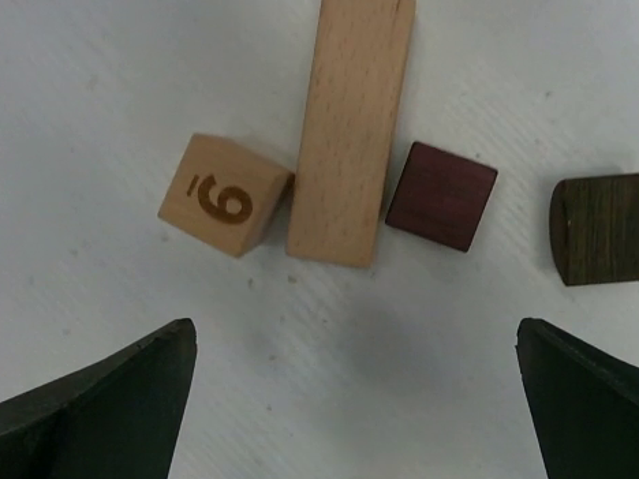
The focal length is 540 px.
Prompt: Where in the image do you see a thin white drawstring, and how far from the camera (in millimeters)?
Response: I don't see any thin white drawstring in this image.

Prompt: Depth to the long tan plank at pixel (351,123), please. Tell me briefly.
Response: Roughly 171 mm from the viewpoint.

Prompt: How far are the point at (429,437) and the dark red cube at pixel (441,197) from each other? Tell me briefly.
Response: Around 92 mm, point to point.

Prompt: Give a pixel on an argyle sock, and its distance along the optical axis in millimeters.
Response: This image doesn't seem to have an argyle sock in it.

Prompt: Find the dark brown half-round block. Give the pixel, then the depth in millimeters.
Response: (604,228), 161 mm

